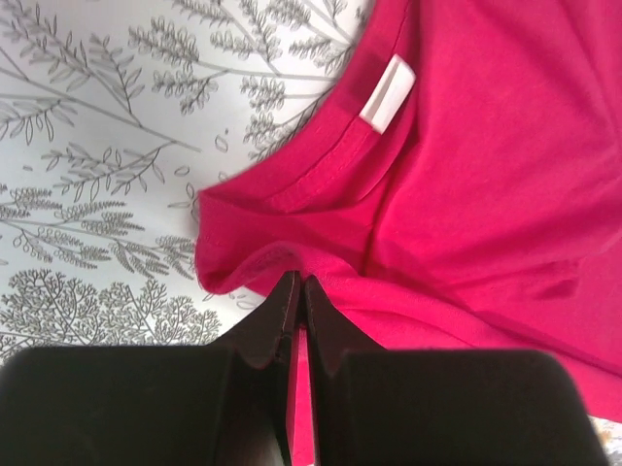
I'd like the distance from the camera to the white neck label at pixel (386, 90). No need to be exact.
15 centimetres.

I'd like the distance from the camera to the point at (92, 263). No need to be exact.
17 centimetres.

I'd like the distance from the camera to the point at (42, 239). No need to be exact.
16 centimetres.

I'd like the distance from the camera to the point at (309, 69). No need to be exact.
16 centimetres.

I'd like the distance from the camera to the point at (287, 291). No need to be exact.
12 centimetres.

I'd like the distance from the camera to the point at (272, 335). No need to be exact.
8 centimetres.

